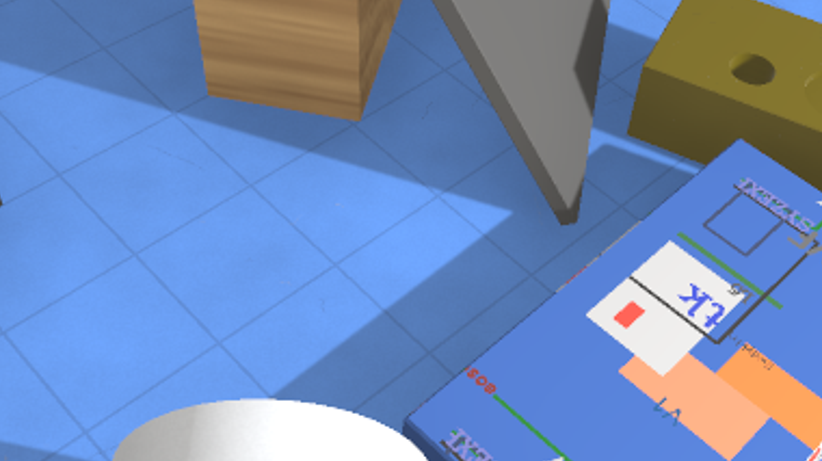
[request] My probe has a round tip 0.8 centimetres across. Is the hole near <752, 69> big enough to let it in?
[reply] Yep.
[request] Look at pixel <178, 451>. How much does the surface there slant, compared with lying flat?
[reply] Around 27 deg.
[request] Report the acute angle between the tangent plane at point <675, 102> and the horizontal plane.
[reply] Around 90 deg.
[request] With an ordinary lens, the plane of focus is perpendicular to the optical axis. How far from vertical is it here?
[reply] Around 51 deg.
